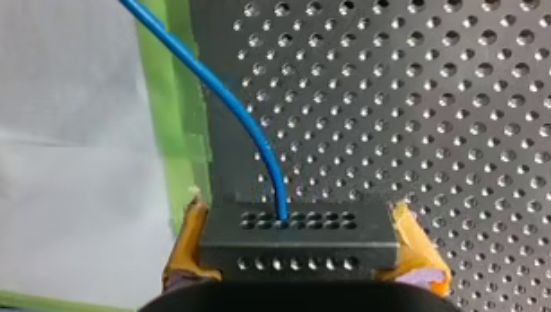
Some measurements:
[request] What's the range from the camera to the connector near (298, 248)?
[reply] Roughly 12.0 centimeters from the viewpoint.
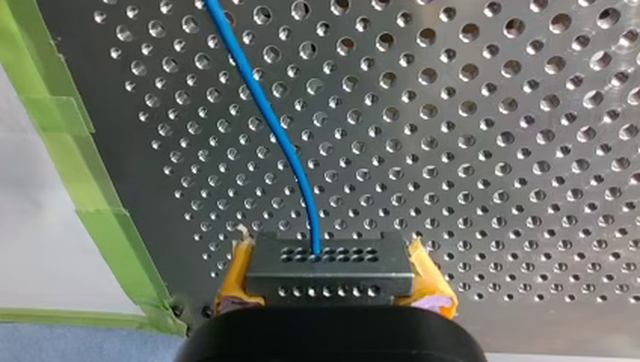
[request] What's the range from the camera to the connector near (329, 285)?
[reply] Roughly 12.1 centimeters from the viewpoint.
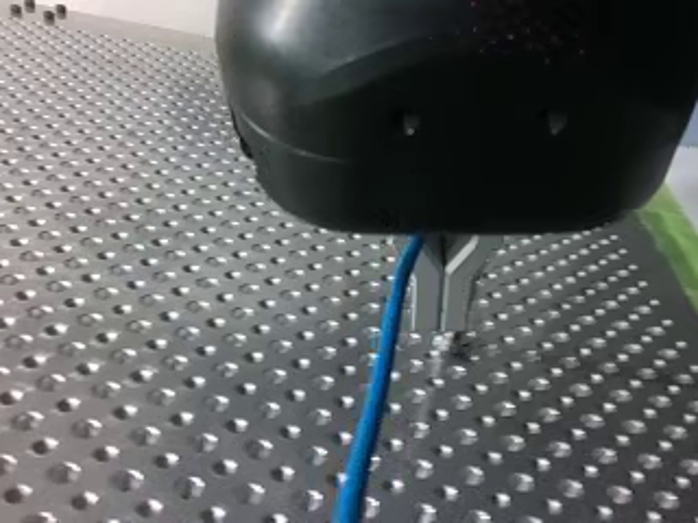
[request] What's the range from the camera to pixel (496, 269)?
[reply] Roughly 38.5 centimeters from the viewpoint.
